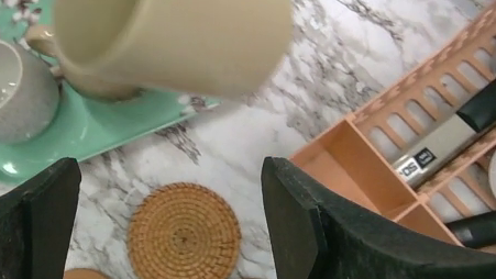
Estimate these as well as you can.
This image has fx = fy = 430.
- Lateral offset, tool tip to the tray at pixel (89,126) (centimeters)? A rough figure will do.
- Estimate: 10cm left.
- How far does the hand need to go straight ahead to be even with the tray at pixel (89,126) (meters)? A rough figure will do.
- The tray at pixel (89,126) is 0.20m ahead.
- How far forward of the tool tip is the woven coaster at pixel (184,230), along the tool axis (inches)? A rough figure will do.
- 4in more.
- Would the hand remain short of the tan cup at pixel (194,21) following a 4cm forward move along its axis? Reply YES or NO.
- YES
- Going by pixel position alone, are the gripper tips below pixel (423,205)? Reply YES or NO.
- NO.
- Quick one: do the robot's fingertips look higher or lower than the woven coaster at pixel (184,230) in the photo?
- In the photo, the robot's fingertips appear higher than the woven coaster at pixel (184,230).
